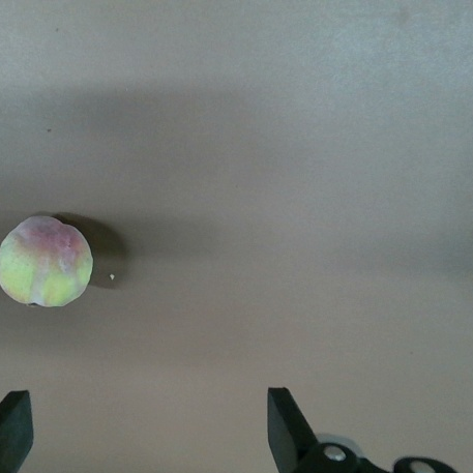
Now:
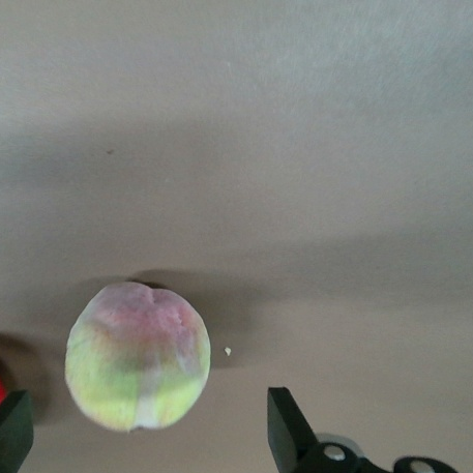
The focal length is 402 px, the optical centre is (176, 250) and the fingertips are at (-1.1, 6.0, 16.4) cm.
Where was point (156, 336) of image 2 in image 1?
[49, 248]
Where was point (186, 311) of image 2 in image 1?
[76, 239]
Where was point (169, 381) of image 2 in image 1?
[52, 276]
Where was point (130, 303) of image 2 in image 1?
[41, 227]
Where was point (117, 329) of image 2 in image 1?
[27, 240]
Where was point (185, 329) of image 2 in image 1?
[70, 249]
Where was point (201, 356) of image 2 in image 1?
[79, 268]
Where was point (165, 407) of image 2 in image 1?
[49, 292]
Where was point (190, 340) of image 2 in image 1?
[72, 256]
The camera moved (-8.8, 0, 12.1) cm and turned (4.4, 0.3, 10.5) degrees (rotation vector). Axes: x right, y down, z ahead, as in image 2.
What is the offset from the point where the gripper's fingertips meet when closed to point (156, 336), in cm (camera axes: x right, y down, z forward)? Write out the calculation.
In image 1: (49, 248)
Lens distortion: small
Corrected for the turn = (49, 248) rotated by (-4.4, -0.3, -10.5) degrees = (51, 302)
Parallax in x = 51 - 156 = -105 px
Pixels from centre = 51 - 176 = -125 px
Depth = (focal length × move right - pixels from centre × move ahead) / parallax = (402 × (-8.8) - (-125) × 12.1) / (-105) = (-3537.6 - (-1512.5)) / (-105) = -2025.1 / (-105) = 19.3 cm
Right of the camera = (x - centre x) × depth / focal length = (156 - 176) × 19.3 / 402 = -1.0 cm
Down from the camera = (y - centre y) × depth / focal length = (336 - 250) × 19.3 / 402 = 4.1 cm
Offset = (right, down, depth) - fingertips = (-1.0, 4.1, 19.3) - (-1.1, 6.0, 16.4) = (0.1, -1.9, 2.9) cm
Between the fingers? no
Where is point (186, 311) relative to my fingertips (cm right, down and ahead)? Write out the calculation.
In image 1: (76, 239)
Lens distortion: small
Corrected for the turn = (76, 239) rotated by (-4.4, -0.3, -10.5) degrees = (76, 288)
Parallax in x = 76 - 186 = -110 px
Pixels from centre = 76 - 176 = -100 px
Depth = (focal length × move right - pixels from centre × move ahead) / parallax = (402 × (-8.8) - (-100) × 12.1) / (-110) = (-3537.6 - (-1210)) / (-110) = -2327.6 / (-110) = 21.2 cm
Right of the camera = (x - centre x) × depth / focal length = (186 - 176) × 21.2 / 402 = 0.5 cm
Down from the camera = (y - centre y) × depth / focal length = (311 - 250) × 21.2 / 402 = 3.2 cm
Offset = (right, down, depth) - fingertips = (0.5, 3.2, 21.2) - (-1.1, 6.0, 16.4) = (1.6, -2.8, 4.8) cm
Between the fingers? no
